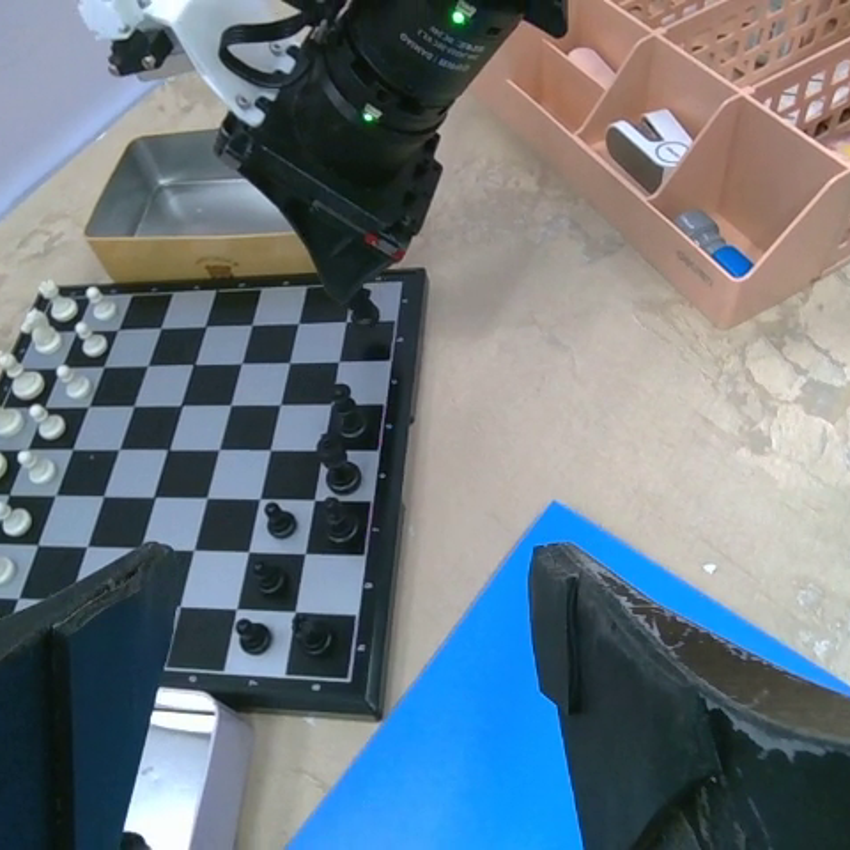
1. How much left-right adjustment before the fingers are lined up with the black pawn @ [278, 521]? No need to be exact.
6 cm to the left.
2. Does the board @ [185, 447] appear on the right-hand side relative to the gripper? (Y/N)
N.
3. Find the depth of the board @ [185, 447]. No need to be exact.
Around 45 cm.
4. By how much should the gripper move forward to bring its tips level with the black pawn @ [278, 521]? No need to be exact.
Around 16 cm.
